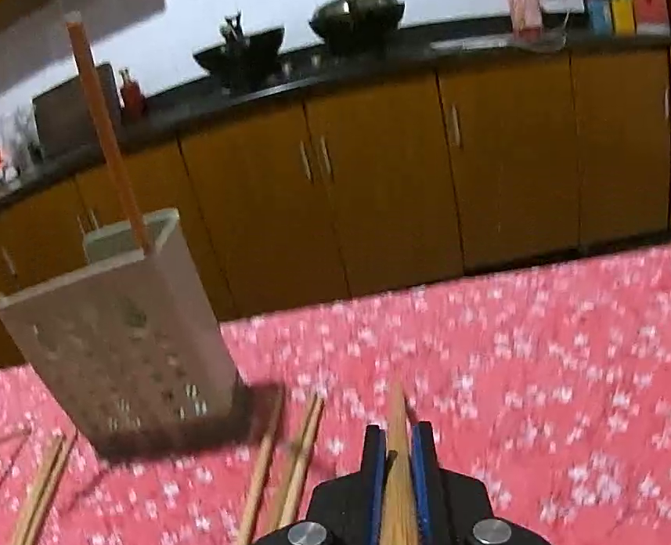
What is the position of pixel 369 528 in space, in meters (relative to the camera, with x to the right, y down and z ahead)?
(0.005, 0.046, 0.078)

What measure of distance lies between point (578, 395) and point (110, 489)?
0.317 meters

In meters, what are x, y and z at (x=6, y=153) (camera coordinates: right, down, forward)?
(-1.468, -0.551, 1.732)

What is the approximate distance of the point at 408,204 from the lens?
4.667 feet

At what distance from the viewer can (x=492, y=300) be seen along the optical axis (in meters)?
0.376

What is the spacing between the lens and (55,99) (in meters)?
1.702

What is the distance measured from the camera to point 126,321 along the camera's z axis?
257mm

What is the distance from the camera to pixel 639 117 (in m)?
1.267

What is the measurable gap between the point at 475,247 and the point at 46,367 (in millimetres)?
1378

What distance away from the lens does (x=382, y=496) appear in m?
0.091

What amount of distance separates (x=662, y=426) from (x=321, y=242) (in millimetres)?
1285

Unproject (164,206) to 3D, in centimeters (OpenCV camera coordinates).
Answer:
(-52.4, -20.6, 140.1)

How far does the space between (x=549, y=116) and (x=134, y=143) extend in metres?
1.224

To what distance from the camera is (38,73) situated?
169.6 cm

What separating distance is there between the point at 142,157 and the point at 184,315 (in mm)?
1234

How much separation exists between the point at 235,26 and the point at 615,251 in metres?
1.486

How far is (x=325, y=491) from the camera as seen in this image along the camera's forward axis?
0.297 feet

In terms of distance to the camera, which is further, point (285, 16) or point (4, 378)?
point (285, 16)

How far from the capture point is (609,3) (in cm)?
141.5

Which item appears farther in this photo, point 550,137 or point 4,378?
point 550,137

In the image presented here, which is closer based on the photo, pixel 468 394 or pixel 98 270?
pixel 98 270

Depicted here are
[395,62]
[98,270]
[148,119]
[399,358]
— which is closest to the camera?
[98,270]

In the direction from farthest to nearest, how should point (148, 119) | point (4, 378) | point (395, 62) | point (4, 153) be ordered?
point (4, 153) → point (148, 119) → point (395, 62) → point (4, 378)
